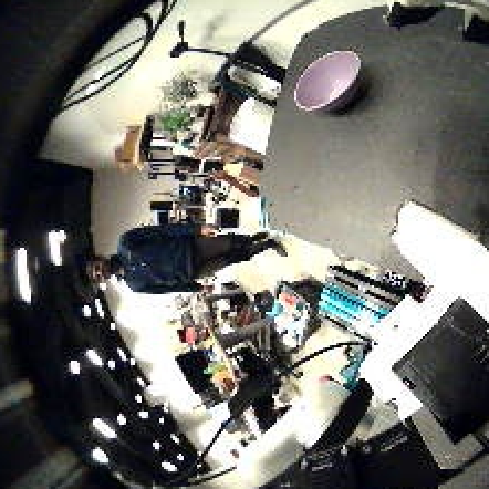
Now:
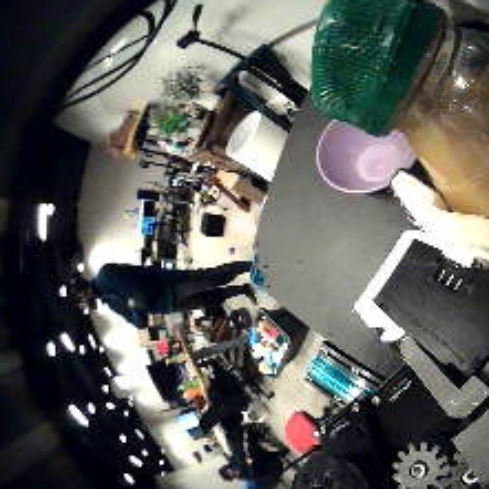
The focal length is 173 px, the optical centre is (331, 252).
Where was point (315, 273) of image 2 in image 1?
[310, 192]
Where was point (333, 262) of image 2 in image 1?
[322, 177]
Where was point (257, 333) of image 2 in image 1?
[278, 304]
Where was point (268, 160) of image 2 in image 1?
[264, 131]
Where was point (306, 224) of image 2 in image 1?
[299, 158]
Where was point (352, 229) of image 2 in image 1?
[333, 146]
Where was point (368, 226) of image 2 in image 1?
[344, 140]
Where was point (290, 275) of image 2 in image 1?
[291, 203]
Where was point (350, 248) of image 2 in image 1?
[334, 161]
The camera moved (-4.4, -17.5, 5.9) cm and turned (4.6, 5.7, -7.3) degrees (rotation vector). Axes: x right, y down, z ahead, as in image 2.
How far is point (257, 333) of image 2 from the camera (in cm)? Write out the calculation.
Match in image 1: (278, 304)
Lens distortion: too large to triangulate
Estimated depth ≈ 137.4 cm
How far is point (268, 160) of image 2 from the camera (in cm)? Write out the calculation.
Match in image 1: (264, 131)
Lens distortion: too large to triangulate
Estimated depth ≈ 79.6 cm
